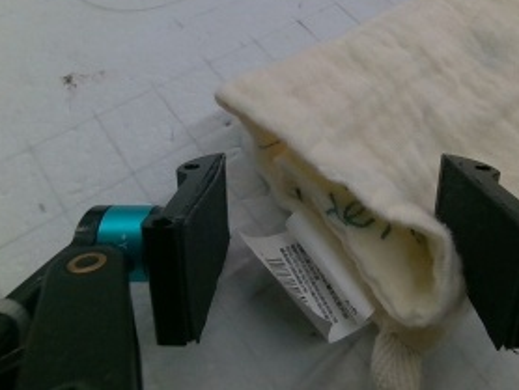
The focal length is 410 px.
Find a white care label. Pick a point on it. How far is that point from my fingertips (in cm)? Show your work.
Where the fingertips would meet: pixel (330, 188), depth ≈ 11.2 cm
White care label: pixel (322, 286), depth ≈ 8.3 cm
Ahead = object depth - fingertip depth = 8.3 - 11.2 = -2.9 cm
Right of the fingertips ≈ -0.4 cm
Down from the fingertips ≈ 1.8 cm
Straight-line distance = sqrt(ahead^2 + right^2 + down^2) = sqrt((-2.9)^2 + (-0.4)^2 + 1.8^2) = 3.4 cm
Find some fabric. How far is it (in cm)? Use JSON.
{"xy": [508, 73], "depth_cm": 14.3}
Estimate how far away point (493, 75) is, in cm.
14.1
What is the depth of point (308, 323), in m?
0.10
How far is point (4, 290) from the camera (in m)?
0.09
